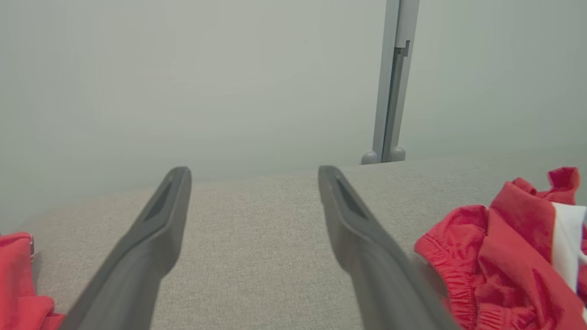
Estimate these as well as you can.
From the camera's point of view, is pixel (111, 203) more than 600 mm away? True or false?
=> false
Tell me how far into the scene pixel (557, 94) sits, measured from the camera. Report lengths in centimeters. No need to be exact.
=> 86 cm
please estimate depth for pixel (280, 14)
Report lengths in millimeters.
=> 632 mm
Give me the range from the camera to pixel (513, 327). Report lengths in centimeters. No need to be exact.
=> 19 cm
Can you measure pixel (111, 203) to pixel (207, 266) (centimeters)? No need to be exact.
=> 22 cm
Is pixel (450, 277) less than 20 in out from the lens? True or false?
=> true
